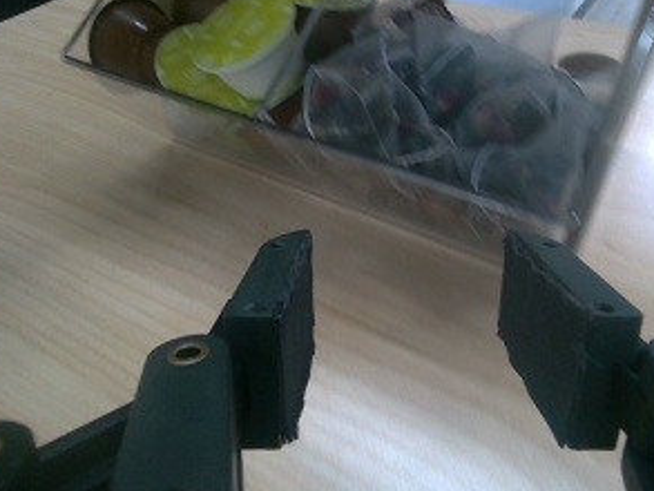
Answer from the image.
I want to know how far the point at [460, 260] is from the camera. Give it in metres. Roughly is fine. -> About 0.24 metres.
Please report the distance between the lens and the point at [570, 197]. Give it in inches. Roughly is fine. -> 6 inches from the camera.
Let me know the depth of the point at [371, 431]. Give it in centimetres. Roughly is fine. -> Looks like 19 centimetres.
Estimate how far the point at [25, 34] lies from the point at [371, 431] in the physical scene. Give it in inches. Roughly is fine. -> It's about 20 inches.
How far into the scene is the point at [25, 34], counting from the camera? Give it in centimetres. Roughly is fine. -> 49 centimetres from the camera.
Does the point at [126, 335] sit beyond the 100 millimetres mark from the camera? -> Yes.
